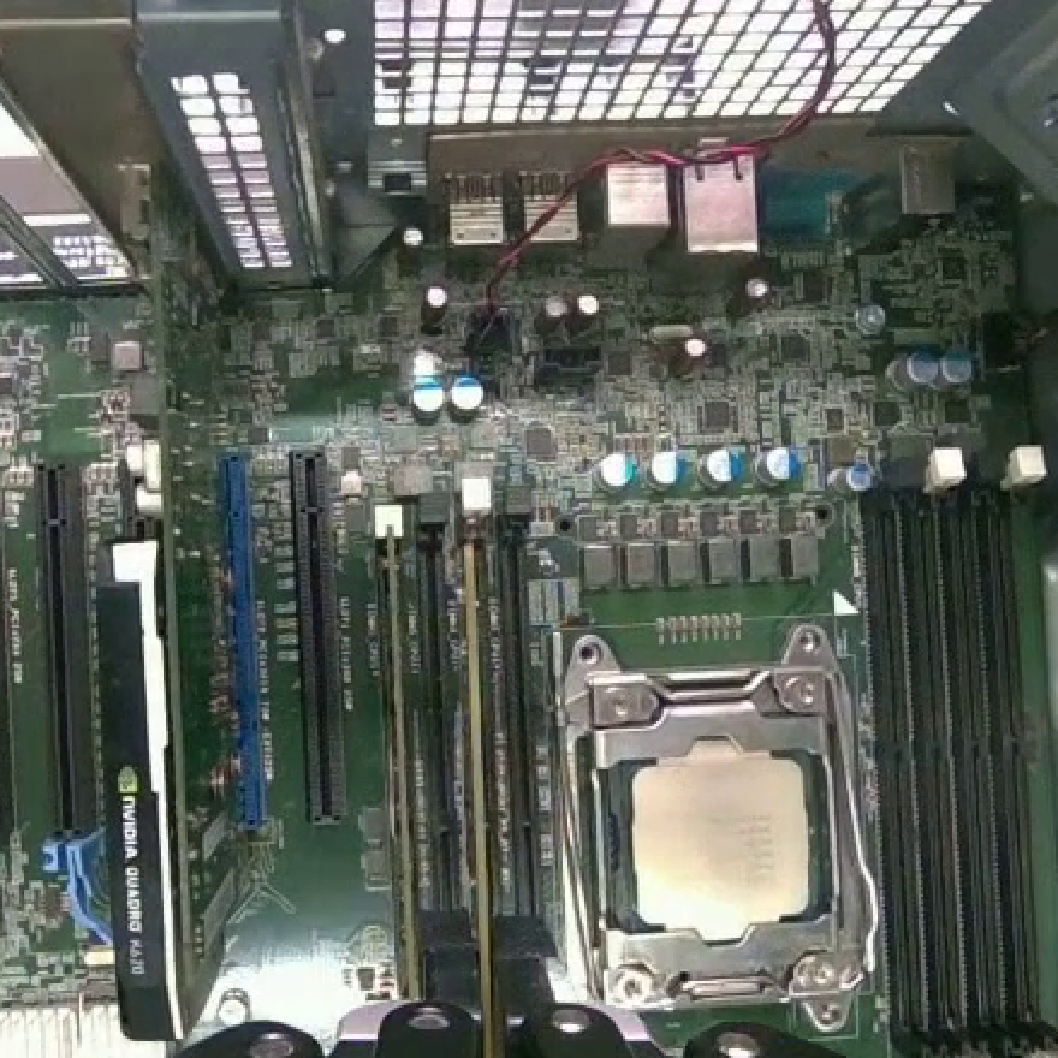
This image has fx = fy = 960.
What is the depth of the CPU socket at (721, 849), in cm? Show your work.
Real span ~ 8.3 cm
Edges: (713, 668), (728, 1002)
Apparent span = sqrt((728 - 713)**2 + (1002 - 668)**2) = 334 px
Depth = focal length * real span / apparent span = 960 * 8.3 / 334 = 23.9 cm
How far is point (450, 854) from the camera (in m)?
0.234
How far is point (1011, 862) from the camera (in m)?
0.240
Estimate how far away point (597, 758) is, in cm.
23.4
